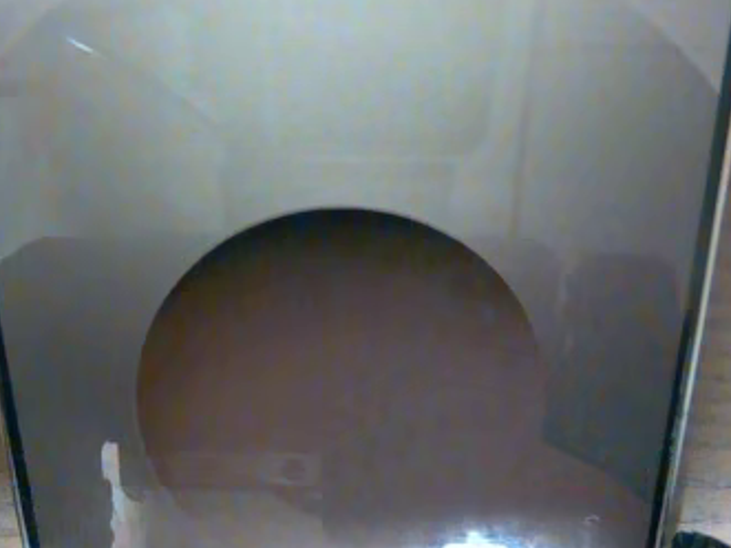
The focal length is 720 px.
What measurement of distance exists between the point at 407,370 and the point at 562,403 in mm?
18

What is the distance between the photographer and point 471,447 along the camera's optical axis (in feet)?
0.28

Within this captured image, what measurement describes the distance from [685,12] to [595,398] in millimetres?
41

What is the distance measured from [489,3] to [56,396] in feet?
0.20

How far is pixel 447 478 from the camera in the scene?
85 millimetres

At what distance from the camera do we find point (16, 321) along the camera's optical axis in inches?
2.99

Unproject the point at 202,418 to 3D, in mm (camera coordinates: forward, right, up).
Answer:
(81, -19, -17)

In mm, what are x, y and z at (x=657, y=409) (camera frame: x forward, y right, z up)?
(83, 33, -16)

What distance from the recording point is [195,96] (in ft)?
0.23

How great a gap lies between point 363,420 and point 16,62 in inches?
2.05

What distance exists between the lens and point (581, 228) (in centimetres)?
7.7

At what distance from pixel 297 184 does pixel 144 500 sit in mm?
42

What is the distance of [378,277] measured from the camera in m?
0.08

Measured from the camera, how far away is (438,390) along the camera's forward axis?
82 millimetres

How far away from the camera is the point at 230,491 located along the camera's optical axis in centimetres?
8.4

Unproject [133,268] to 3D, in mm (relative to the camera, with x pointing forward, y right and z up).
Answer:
(76, -25, 1)

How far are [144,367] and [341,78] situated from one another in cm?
3.8

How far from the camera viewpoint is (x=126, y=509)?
0.274 ft
